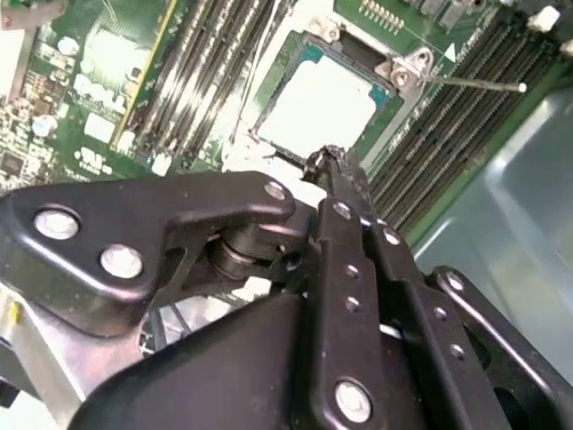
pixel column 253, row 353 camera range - 7 cm
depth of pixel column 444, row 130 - 23 cm
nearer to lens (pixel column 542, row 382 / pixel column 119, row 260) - pixel column 119, row 260
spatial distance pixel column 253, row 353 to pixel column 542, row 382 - 7 cm
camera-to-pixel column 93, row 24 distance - 21 cm
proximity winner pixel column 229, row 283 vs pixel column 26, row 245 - pixel column 26, row 245
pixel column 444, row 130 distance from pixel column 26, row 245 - 20 cm
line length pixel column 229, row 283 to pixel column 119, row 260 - 4 cm
